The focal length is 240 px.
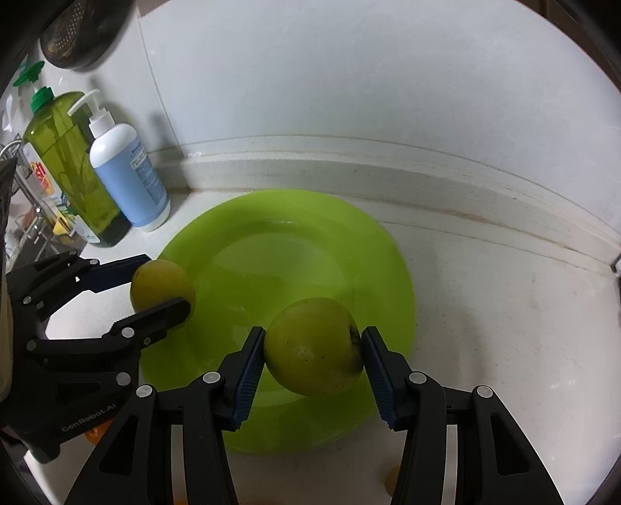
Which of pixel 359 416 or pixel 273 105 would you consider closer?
pixel 359 416

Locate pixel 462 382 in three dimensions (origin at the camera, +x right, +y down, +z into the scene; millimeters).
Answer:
(109, 84, 136)

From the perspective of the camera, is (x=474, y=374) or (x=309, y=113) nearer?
(x=474, y=374)

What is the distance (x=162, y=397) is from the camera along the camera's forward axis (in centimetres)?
6.3

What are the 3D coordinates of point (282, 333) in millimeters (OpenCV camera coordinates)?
(-13, 29, 100)

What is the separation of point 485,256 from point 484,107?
14.3cm

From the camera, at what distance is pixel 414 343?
157 millimetres

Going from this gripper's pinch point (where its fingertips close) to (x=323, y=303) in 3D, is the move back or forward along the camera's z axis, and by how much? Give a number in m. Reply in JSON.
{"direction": "back", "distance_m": 0.021}

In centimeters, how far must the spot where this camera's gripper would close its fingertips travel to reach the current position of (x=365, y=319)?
4.6

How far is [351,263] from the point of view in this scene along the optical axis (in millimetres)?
186

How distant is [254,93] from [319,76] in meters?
0.064

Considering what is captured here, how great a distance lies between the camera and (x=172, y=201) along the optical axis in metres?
0.273

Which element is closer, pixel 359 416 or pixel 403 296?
pixel 359 416

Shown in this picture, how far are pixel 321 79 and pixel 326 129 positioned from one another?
0.052 metres

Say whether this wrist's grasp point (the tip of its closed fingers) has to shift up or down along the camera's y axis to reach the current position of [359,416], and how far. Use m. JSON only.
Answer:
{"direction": "down", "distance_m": 0.049}

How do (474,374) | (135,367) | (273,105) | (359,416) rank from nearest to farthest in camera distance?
(135,367) → (359,416) → (474,374) → (273,105)

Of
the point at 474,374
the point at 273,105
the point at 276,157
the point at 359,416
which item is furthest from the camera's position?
the point at 276,157

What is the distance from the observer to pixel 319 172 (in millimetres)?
228

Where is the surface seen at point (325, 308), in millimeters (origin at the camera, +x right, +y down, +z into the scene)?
(5, 18, 106)

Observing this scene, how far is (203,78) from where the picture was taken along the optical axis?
0.529ft

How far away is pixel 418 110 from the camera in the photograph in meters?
0.160

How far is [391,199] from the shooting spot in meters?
0.233

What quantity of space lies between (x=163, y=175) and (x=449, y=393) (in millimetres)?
364

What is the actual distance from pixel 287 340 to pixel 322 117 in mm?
192

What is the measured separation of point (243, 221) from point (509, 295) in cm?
26.3

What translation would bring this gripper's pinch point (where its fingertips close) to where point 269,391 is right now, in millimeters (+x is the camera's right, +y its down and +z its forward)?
(-30, 45, 11)

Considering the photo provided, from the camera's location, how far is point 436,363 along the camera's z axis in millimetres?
147
